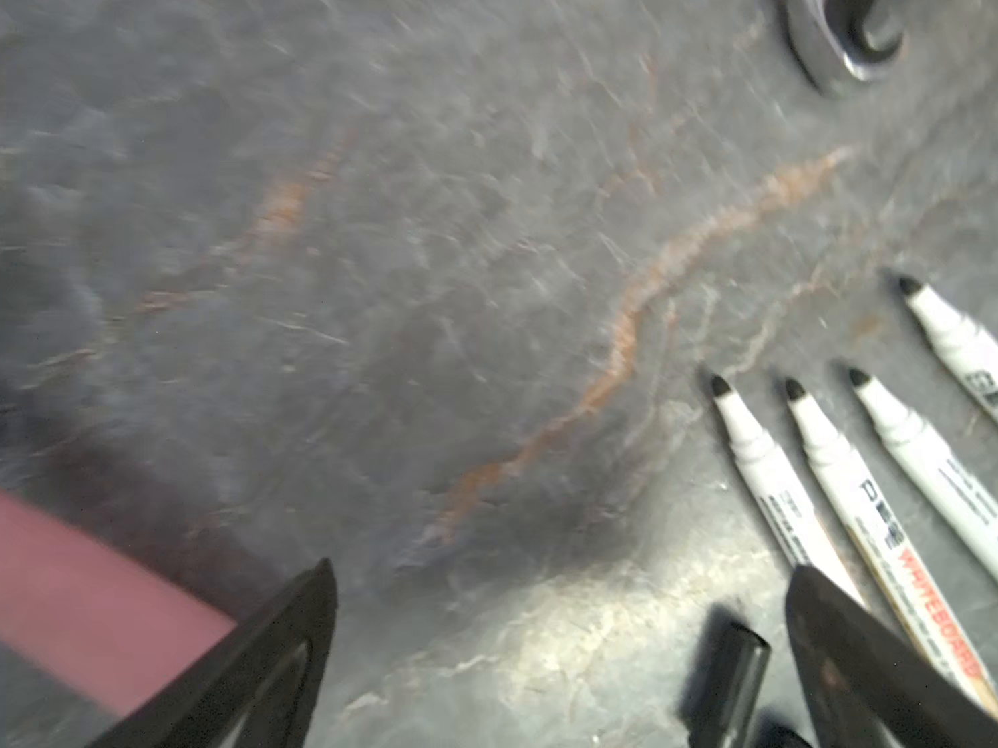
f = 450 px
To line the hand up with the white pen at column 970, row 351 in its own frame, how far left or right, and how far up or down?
Right by 0.132 m and up by 0.022 m.

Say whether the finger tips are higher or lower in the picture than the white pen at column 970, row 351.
Lower.

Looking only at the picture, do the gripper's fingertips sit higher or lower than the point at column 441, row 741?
Higher.

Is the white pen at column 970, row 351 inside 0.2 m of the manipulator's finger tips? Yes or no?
Yes.

